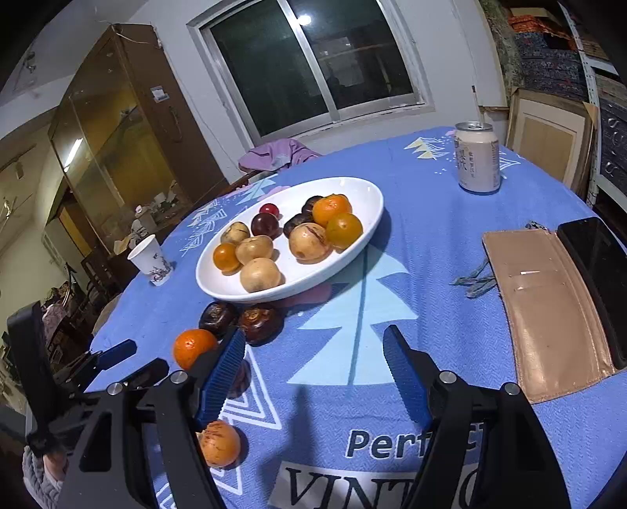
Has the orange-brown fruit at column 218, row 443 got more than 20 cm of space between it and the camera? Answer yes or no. No.
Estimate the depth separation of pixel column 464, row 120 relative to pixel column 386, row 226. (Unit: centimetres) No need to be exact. It's 73 cm farther away.
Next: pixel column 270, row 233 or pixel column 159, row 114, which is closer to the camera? Going with pixel column 270, row 233.
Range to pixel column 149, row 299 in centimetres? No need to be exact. It's 37 cm away.
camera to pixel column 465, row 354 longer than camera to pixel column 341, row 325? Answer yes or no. No.
